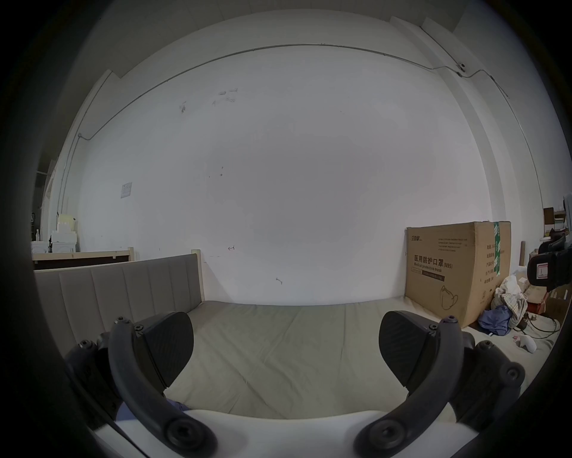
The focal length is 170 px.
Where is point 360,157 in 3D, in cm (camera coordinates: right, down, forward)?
(54.0, -52.4, 108.2)

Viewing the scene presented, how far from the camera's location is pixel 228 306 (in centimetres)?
103.6

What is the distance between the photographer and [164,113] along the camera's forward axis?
129.3cm

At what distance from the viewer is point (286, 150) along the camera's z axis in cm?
113.5

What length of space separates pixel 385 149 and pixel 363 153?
0.691 feet

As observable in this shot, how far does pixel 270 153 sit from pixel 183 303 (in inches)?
46.30

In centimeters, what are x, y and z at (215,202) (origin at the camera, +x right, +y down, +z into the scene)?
(-52.1, -19.7, 116.8)

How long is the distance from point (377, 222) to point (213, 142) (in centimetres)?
140.8

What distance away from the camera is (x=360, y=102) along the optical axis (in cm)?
109.5

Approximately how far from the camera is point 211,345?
22.00 inches

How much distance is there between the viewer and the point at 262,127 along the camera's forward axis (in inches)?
45.80

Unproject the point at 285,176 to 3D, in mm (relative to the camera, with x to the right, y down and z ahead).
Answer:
(-6, -370, 1128)

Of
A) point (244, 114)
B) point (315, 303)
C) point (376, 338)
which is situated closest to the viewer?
point (376, 338)

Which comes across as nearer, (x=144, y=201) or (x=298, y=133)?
(x=298, y=133)

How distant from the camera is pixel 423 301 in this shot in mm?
764

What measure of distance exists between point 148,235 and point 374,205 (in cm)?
189.7

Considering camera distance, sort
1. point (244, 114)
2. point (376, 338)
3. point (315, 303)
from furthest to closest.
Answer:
1. point (244, 114)
2. point (315, 303)
3. point (376, 338)

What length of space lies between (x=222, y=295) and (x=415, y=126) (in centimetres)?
216.3

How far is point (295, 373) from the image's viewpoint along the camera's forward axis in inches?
16.68

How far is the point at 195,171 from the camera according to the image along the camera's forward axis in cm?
120.1

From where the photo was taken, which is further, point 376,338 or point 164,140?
point 164,140

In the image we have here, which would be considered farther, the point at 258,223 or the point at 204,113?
the point at 204,113

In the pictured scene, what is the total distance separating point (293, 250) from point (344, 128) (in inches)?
39.25
